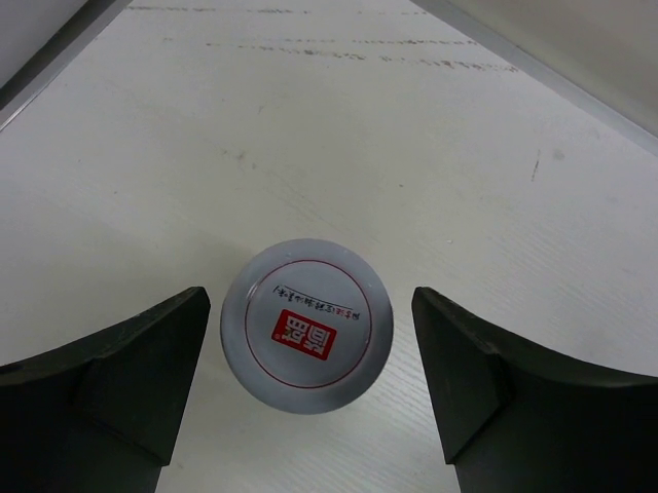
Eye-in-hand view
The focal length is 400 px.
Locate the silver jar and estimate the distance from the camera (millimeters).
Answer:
306,325, 139 mm
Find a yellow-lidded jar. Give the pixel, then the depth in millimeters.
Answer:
not in frame
